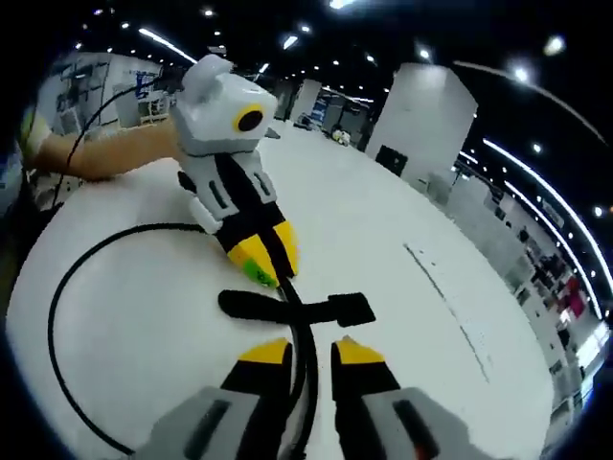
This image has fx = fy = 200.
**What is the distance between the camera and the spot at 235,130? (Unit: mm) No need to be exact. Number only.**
136

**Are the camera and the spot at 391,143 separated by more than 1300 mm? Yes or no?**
yes

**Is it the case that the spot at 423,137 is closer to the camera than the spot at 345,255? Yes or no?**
no

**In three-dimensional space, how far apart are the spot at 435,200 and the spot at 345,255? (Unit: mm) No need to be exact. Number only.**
2498

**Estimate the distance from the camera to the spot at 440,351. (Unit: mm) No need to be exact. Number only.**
173

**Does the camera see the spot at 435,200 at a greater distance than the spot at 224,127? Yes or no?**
yes

